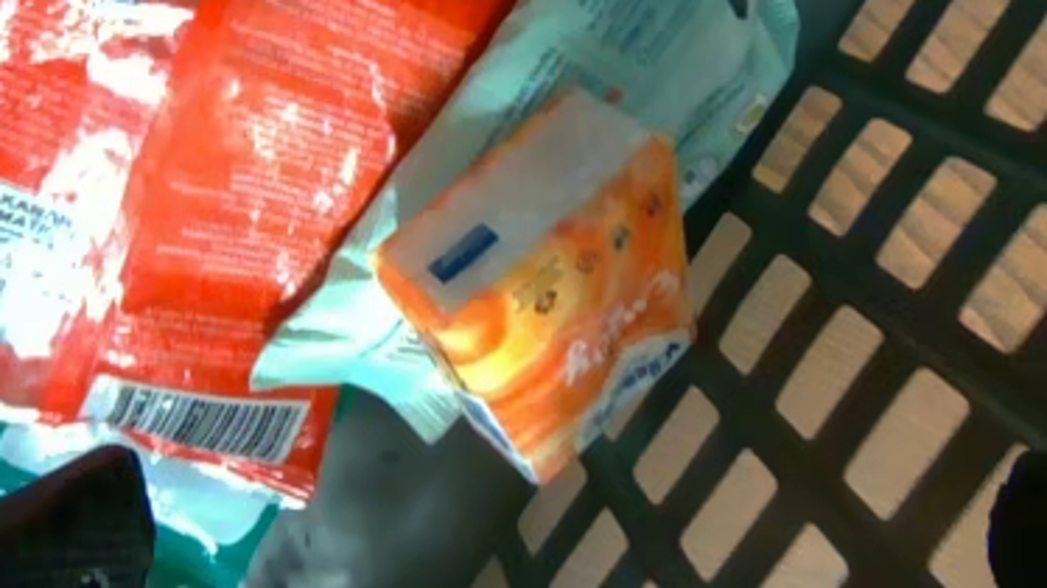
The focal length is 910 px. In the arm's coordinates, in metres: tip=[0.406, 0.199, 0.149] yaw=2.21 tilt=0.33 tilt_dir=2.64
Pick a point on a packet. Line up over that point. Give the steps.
Packet: at (536, 270)
Going straight down, the gripper lands at: (457, 290)
Gap right in the picture ~ 0.013 m
Gap up in the picture ~ 0.001 m
Picture right, in the arm's axes = (cos(yaw), sin(yaw)) = (cos(2.21), sin(2.21)) = (-0.597, 0.803)
Picture up, in the arm's axes = (-sin(yaw), cos(yaw)) = (-0.803, -0.597)
Move = gap right * picture right + gap up * picture up = 0.013 * (-0.597, 0.803) + 0.001 * (-0.803, -0.597) = (-0.009, 0.010) m
New position = tip + move = (0.406, 0.199) + (-0.009, 0.010) = (0.397, 0.209) m
Length of the move = sqrt((-0.009)**2 + 0.010**2) = 0.013 m
Already lined up (within 0.02 m)? 0.013 < 0.02, so yes
